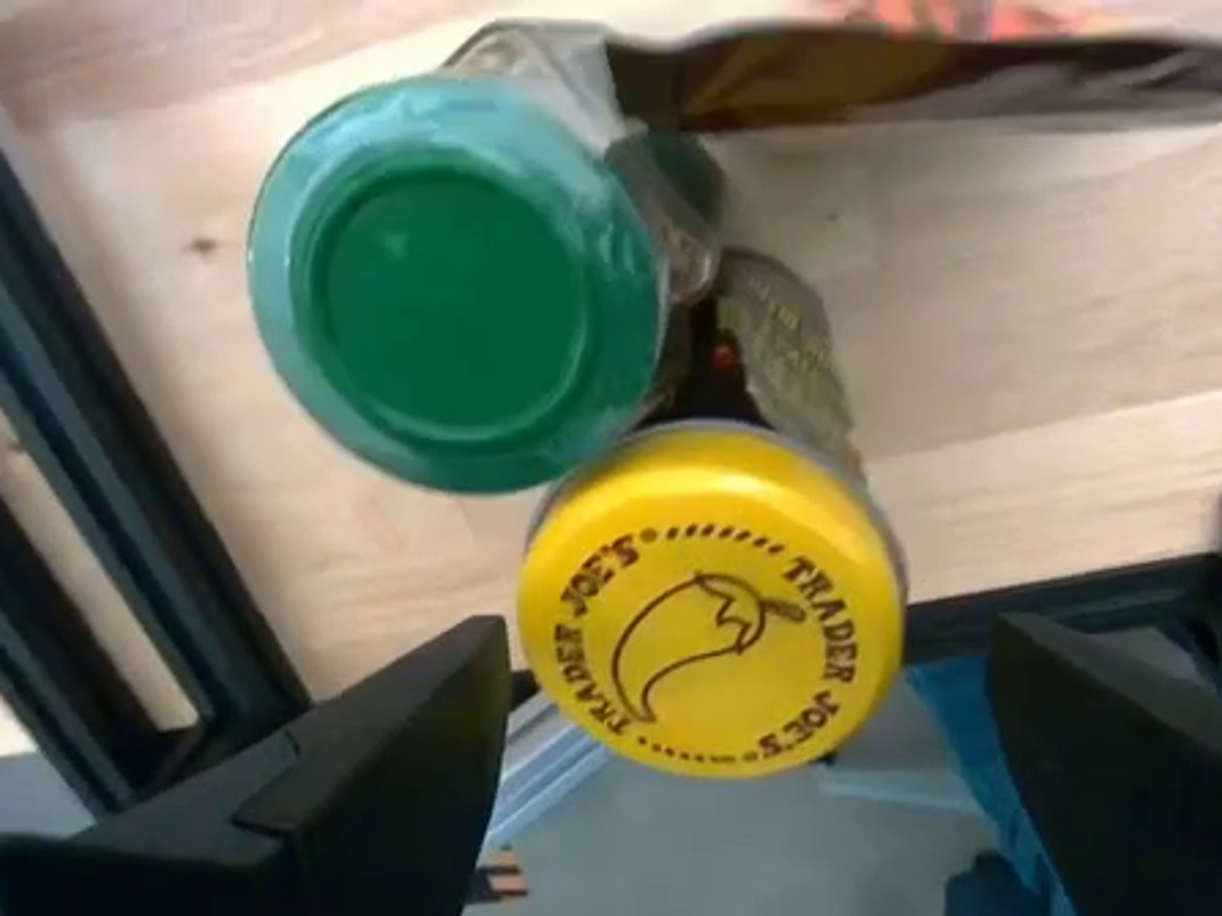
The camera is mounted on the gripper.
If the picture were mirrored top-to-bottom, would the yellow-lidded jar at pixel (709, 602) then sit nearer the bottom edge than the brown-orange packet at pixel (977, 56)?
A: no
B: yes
A

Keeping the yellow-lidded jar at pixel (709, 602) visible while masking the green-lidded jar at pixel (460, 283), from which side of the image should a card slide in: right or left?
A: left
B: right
A

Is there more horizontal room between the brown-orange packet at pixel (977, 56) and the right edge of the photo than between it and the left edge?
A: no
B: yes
A

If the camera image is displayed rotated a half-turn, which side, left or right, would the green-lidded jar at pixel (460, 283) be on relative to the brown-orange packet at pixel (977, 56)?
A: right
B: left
A

